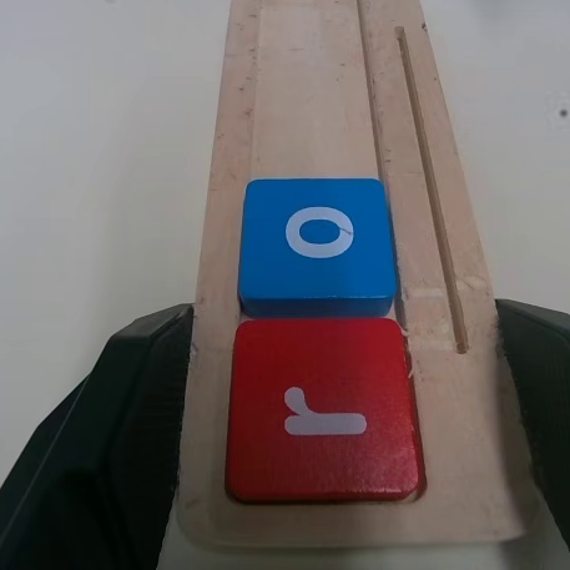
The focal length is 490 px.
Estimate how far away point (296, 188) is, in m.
0.110
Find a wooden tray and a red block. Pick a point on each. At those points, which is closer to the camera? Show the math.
Wooden tray: pixel (333, 95), depth ~ 13.3 cm
Red block: pixel (322, 410), depth ~ 8.5 cm
Compare the depths: 8.5 < 13.3
Closer: red block
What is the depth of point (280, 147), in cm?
12.3
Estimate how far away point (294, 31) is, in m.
0.146
